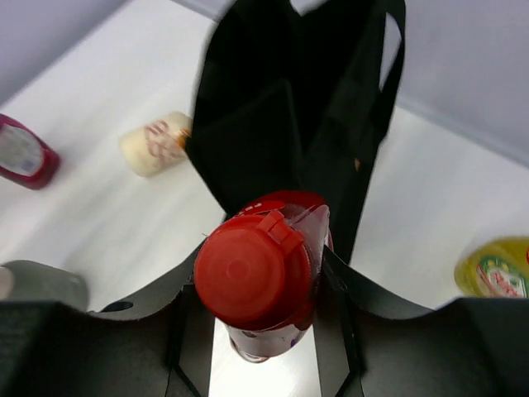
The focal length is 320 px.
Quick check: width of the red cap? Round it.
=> It's about 3cm across.
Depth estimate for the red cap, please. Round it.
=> Estimated at 8cm.
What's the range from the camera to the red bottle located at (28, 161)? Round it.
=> 55cm or so.
